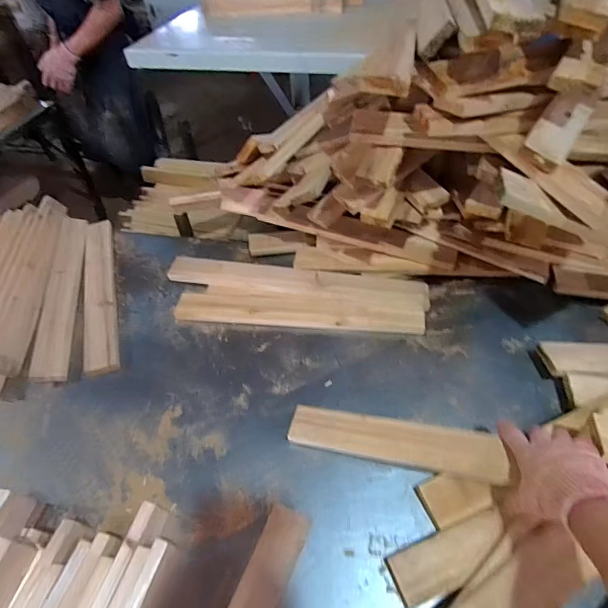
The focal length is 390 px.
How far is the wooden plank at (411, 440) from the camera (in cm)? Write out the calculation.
Edges: (291, 419), (509, 462)
Physical size ≈ 33.8 cm
Size in pixels = √((509 - 291)² + (462 - 419)²) = 222 px
Depth = focal length · physical size / size in pixels = 390 · 33.8 / 222 = 59.4 cm
